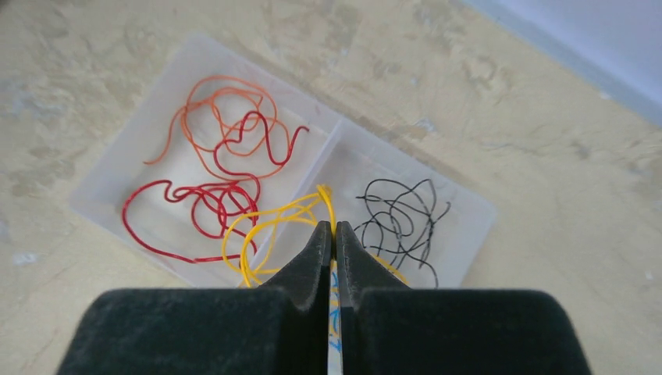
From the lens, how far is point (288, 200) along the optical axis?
309mm

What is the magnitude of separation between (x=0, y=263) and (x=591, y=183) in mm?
558

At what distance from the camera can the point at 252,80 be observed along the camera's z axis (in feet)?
0.98

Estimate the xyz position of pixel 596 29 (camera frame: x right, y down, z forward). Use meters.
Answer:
(0.262, -0.166, 0.339)

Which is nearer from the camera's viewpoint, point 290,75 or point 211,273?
point 211,273

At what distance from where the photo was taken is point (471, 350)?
30 millimetres

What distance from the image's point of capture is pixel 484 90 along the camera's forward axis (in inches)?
13.59

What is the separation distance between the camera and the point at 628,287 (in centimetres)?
32.3

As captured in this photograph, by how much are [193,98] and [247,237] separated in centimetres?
14.2

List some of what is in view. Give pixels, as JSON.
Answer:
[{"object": "blue wires", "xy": [335, 322]}, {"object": "yellow cables", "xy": [269, 223]}, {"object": "clear tray", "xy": [109, 172]}]

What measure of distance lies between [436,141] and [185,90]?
0.799 ft

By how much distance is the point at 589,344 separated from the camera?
313 millimetres

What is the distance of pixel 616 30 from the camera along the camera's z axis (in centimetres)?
33.1

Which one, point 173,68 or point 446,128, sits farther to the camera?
point 446,128

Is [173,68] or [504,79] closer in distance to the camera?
[173,68]

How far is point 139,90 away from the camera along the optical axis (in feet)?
1.07

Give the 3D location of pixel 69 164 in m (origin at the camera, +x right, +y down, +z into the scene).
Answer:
(-0.249, -0.027, 0.311)

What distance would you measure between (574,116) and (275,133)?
305mm
